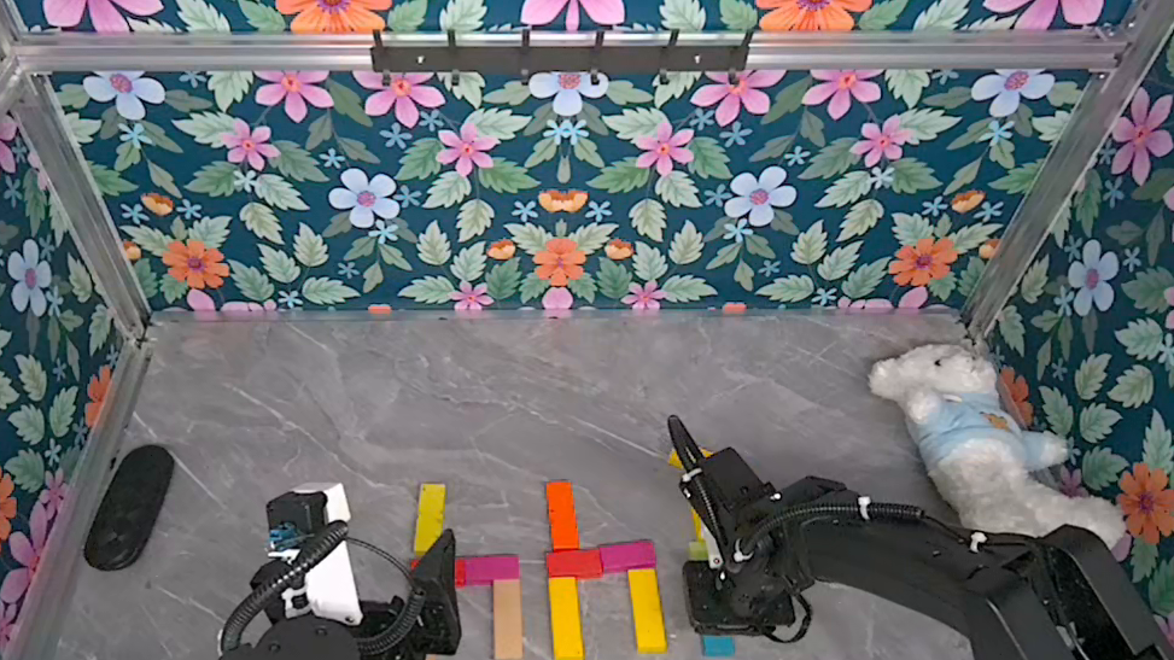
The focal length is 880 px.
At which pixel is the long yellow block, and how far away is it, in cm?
(432, 504), 102.5 cm
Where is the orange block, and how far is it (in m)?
(562, 507), 1.026 m
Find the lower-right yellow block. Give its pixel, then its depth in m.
(564, 595), 0.952 m
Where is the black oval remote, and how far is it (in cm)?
(122, 526), 98.0 cm
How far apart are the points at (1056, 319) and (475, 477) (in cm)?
75.1
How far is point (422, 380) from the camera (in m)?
1.16
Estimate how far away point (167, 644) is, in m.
0.93
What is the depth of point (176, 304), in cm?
125.5
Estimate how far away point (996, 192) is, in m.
1.11
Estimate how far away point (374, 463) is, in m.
1.08
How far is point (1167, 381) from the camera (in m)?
0.93
